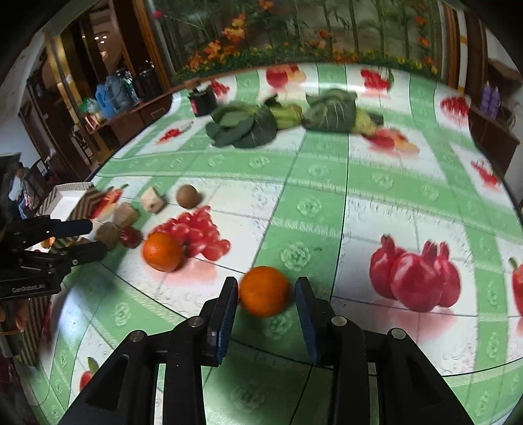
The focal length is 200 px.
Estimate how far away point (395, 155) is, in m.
0.199
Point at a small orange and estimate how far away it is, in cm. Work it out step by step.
Pixel: (264, 290)
Edges: (248, 312), (281, 273)
Apparent size = √((281 − 248)² + (312 − 273)²) = 51 px
Actual size ≈ 3.0 cm
Depth = focal length × actual size ÷ apparent size = 200 × 3.0 ÷ 51 = 11.8 cm
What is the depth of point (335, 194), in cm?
17.3
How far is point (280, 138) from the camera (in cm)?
25.0
